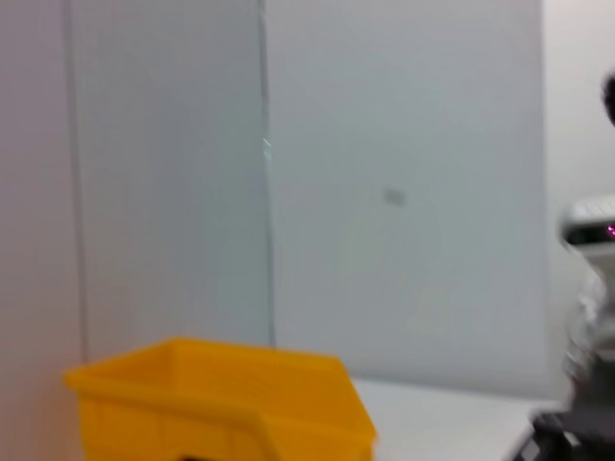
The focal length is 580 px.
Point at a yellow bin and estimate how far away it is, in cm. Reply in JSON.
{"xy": [180, 399], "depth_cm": 43.2}
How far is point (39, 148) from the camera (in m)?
0.497
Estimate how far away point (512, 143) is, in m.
0.812
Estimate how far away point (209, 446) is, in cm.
42.4
